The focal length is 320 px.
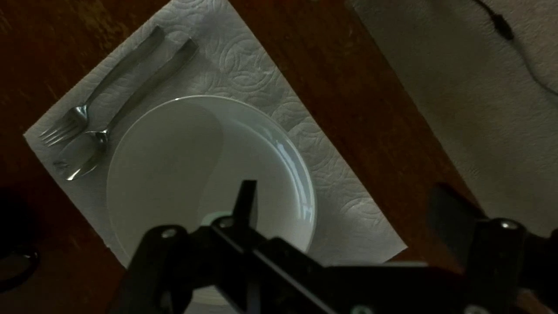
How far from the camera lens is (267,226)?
34.1cm

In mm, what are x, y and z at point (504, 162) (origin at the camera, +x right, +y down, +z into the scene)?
(714, 13, 1024)

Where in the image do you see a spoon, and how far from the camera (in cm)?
(152, 83), 33.7 cm

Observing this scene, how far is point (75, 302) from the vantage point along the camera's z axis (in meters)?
0.406

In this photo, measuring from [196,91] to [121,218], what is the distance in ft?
0.518

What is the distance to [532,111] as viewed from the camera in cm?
98.7

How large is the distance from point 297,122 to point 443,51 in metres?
0.875

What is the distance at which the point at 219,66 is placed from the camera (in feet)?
1.076

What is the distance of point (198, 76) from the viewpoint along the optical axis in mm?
332

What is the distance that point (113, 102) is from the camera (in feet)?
1.139

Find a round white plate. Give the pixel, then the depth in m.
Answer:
[209, 165], 0.339 m

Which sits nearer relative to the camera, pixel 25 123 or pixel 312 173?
pixel 312 173

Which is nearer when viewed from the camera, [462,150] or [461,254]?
[461,254]

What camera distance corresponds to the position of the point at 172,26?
0.328 m

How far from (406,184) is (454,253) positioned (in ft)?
0.646

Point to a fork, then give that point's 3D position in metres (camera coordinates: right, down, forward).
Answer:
(122, 70), at (-0.167, -0.092, 0.338)

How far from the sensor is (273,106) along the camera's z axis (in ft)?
1.071

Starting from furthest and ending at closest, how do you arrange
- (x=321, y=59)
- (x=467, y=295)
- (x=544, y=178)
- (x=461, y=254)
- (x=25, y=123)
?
1. (x=544, y=178)
2. (x=25, y=123)
3. (x=321, y=59)
4. (x=461, y=254)
5. (x=467, y=295)

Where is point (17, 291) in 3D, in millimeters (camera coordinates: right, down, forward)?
(-340, 173, 414)

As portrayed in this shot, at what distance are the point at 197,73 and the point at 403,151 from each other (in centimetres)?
22.4
